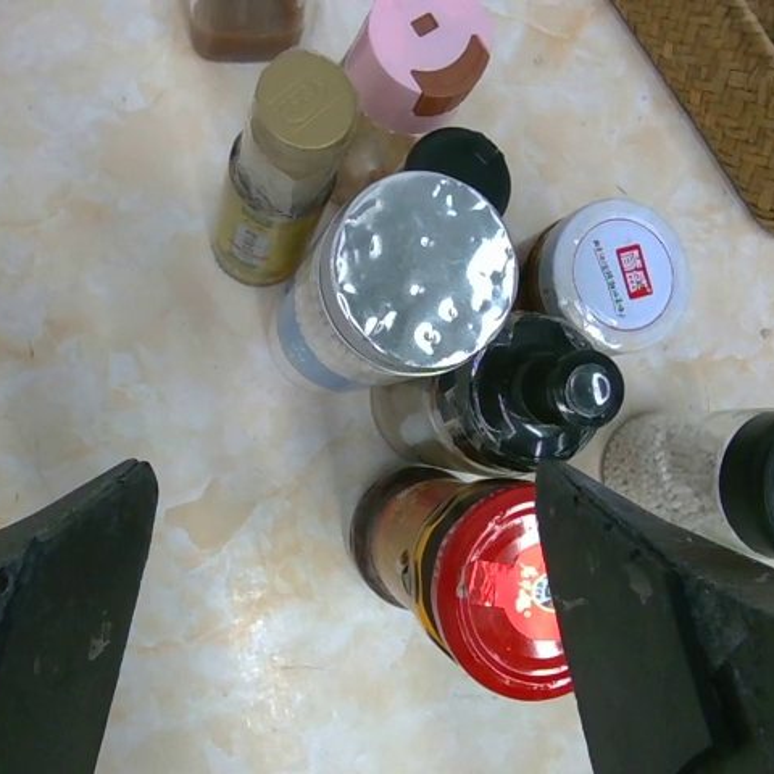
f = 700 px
lens-to-white-capped jar located at (603,274) distance = 268 mm
the silver cap located at (418,253) width estimate = 58 mm
the pink-capped bottle located at (418,57) distance from lens = 246 mm
the silver cap located at (418,253) camera distance = 196 mm
measured distance the white-capped jar located at (603,274) to the pink-capped bottle located at (418,57) = 107 mm
